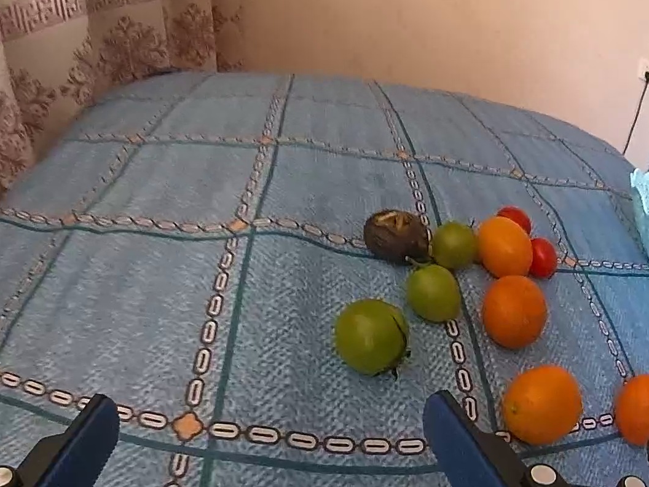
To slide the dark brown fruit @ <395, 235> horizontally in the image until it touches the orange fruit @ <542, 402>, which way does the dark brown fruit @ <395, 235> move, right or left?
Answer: Right
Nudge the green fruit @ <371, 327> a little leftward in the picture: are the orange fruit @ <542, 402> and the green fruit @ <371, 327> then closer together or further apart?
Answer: Further apart
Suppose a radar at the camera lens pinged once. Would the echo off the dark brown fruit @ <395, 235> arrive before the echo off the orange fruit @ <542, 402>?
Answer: No
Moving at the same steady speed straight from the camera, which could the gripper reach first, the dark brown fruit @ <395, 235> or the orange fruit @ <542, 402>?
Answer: The orange fruit
